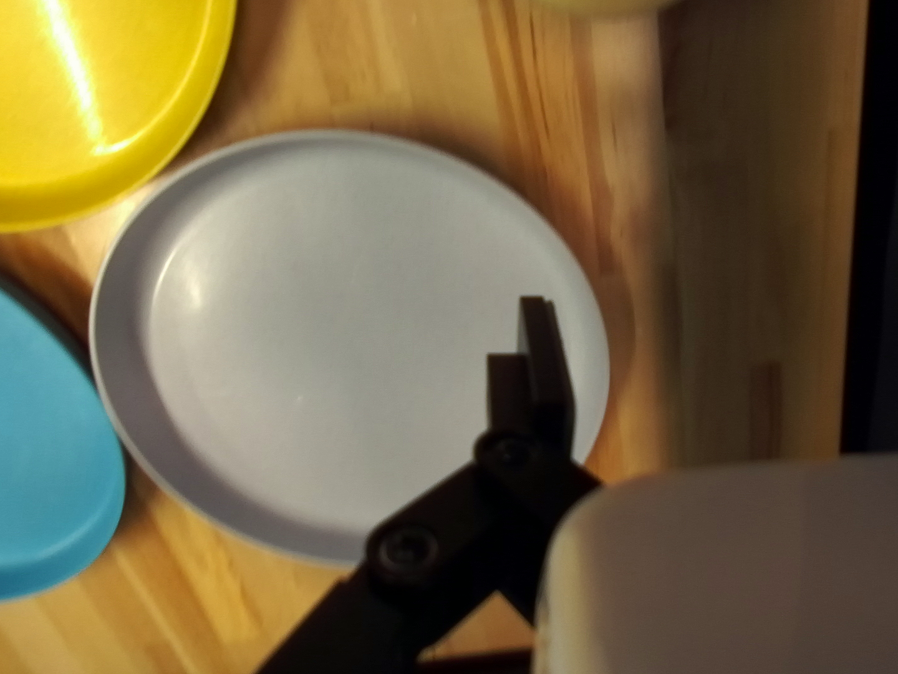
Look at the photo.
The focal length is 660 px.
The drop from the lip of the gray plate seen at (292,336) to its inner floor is 2 cm.
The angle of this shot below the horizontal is 62°.
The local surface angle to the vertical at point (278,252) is 89°.
